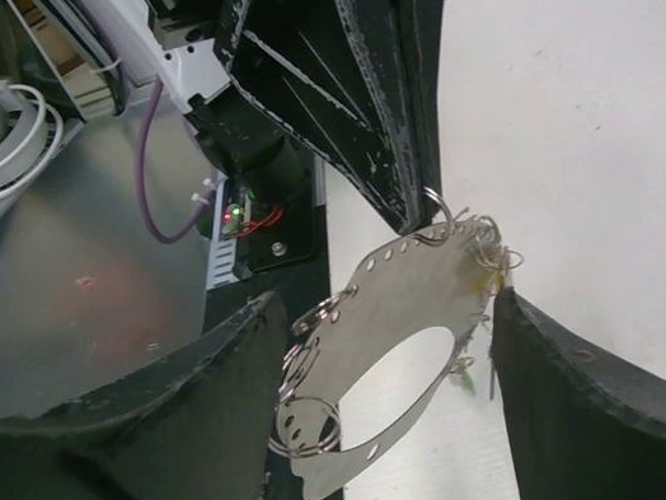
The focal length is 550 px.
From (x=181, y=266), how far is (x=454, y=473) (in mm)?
345

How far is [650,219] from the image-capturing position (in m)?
0.417

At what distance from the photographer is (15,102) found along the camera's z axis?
0.788 metres

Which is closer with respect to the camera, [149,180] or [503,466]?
[503,466]

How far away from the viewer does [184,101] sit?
1.517ft

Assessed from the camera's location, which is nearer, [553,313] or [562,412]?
[562,412]

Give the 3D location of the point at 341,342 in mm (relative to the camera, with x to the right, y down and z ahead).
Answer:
(3, 29, 171)

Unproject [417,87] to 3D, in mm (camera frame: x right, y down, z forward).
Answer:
(25, -47, 155)

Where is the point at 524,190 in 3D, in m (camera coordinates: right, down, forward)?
(0.173, -0.054, 0.478)

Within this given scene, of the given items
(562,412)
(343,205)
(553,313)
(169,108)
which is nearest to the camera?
(562,412)

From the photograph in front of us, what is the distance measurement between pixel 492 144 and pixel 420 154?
0.388m

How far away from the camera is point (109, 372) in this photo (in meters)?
0.555

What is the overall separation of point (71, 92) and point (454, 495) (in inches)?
28.26

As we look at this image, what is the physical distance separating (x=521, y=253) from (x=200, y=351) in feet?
1.271

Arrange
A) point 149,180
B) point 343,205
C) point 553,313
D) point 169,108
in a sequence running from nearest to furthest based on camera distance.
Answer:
point 553,313
point 343,205
point 149,180
point 169,108

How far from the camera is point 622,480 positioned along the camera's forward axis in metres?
0.061

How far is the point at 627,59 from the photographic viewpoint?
521 millimetres

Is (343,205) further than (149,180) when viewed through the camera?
No

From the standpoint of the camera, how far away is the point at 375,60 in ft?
0.472

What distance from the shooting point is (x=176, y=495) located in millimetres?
75

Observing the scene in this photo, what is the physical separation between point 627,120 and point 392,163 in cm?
41.7

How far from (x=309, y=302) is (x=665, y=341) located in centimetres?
28.8

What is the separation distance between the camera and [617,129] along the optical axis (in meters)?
0.478
